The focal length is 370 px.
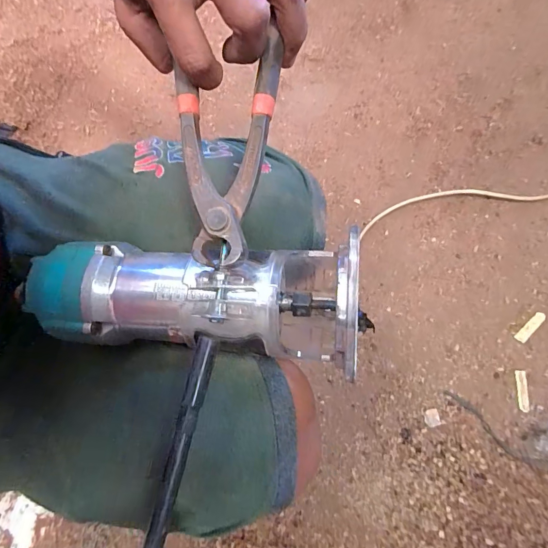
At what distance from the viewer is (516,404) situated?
1.995 feet

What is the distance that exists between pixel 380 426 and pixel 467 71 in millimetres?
662

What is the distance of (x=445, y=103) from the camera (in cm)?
68.7

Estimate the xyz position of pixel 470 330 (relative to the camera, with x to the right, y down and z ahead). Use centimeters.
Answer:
(32.1, 9.2, 62.3)

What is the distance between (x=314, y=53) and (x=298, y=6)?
578mm

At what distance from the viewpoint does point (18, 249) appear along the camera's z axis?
1.016ft

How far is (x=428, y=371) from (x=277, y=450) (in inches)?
18.20

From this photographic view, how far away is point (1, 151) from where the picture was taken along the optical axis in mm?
344

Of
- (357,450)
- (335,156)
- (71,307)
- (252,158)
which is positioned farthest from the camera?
(335,156)

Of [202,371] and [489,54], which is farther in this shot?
[489,54]

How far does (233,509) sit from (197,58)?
261 millimetres

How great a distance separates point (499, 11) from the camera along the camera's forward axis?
0.741 m

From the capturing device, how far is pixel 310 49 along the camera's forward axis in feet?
2.306

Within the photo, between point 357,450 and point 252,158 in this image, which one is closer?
point 252,158

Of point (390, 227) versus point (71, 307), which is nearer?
point (71, 307)

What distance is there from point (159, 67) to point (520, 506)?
72.5cm

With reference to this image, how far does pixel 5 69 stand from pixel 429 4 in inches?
33.18

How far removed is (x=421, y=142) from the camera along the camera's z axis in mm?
672

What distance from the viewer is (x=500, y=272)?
0.638m

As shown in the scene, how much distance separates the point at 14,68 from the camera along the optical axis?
0.697 metres

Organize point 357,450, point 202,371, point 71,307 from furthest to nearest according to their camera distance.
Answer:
1. point 357,450
2. point 71,307
3. point 202,371

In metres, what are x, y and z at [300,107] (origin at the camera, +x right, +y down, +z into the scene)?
(0.048, -0.309, 0.686)

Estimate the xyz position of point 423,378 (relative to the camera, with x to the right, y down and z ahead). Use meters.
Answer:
(0.239, 0.168, 0.607)
